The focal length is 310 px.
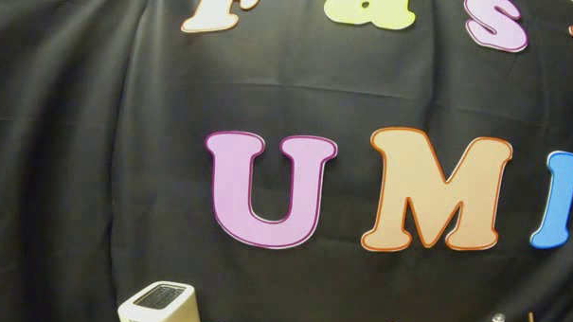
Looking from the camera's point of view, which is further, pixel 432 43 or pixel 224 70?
pixel 224 70

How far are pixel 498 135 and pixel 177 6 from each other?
0.930 meters

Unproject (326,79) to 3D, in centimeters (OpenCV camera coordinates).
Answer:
(8.5, -20.9, 64.9)

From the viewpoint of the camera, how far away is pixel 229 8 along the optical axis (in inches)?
28.01

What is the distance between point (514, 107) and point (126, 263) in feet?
3.506

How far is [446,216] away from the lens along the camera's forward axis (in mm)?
572

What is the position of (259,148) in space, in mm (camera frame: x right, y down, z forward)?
(-59, -33, 671)

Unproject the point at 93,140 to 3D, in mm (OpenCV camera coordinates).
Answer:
(-516, -77, 691)

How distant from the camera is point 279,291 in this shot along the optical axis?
64.1 centimetres

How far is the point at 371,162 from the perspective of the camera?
0.619 metres

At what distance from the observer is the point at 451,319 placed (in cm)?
56.6

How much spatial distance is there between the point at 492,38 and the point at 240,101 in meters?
0.642

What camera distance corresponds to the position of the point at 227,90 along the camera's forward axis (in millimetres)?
693

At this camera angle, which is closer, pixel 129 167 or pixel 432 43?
pixel 432 43

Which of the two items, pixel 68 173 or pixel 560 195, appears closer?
pixel 560 195

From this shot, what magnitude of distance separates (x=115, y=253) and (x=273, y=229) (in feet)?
1.488

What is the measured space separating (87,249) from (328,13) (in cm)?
91.0

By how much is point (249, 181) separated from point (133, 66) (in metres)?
0.507

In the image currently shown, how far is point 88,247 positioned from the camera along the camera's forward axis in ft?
2.148

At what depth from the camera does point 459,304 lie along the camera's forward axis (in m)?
0.564

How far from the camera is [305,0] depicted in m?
0.673
